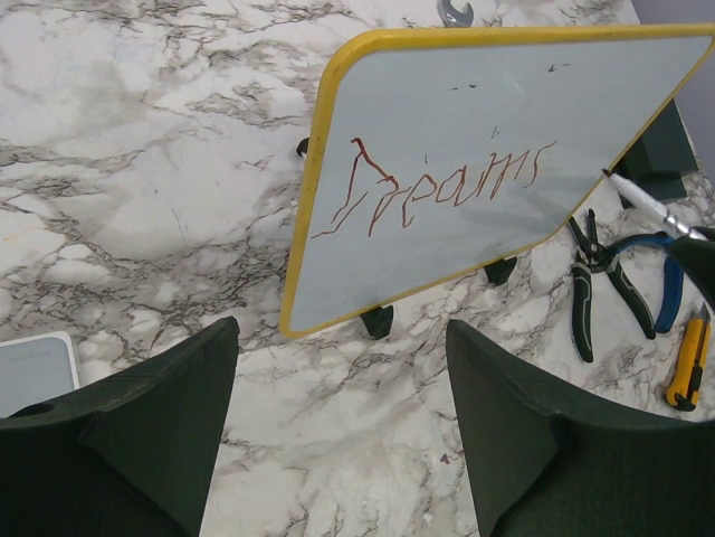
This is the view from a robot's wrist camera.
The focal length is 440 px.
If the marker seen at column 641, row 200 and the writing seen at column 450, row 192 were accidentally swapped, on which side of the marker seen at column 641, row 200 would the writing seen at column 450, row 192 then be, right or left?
right
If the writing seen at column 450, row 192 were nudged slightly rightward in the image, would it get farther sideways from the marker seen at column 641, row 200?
no
